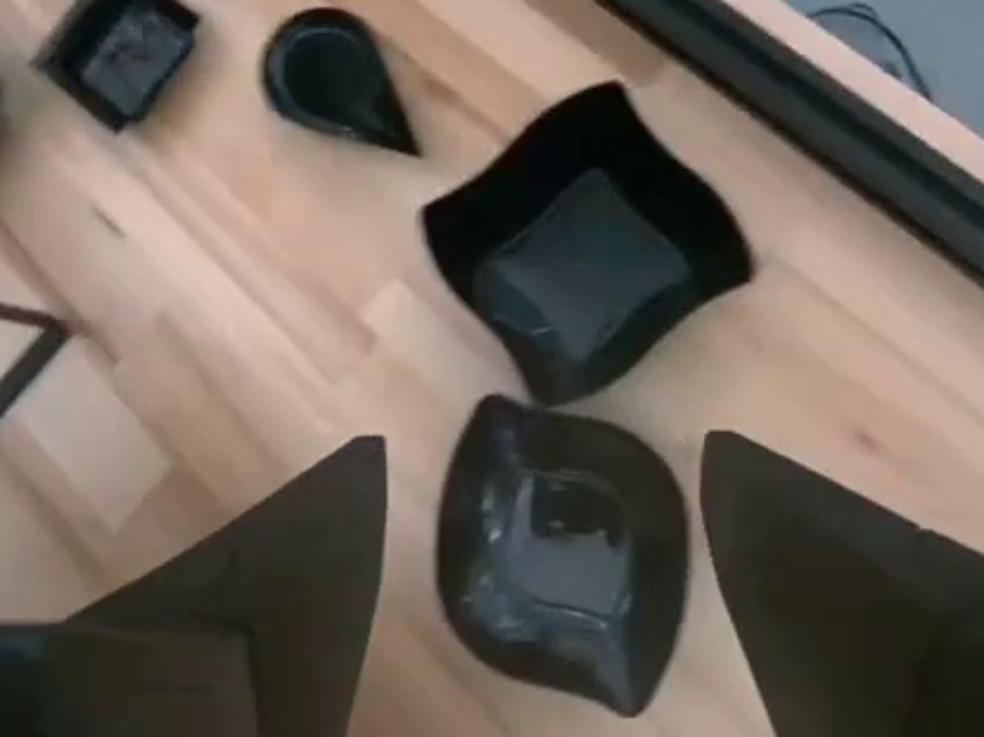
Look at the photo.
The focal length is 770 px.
(1) sideways and vertical correction to aim the gripper at the wavy plate at [560, 548] (inches)?
Solution: Right by 0.7 inches, then down by 4.1 inches
(2) Can you tell me the distance from the gripper's fingers to the square plate at [584, 254] (inches)?
Solution: 7.3 inches
(3) Looking down the gripper's axis, how far ahead of the tips is the wavy plate at [560, 548] (inches)?
Solution: 4.9 inches
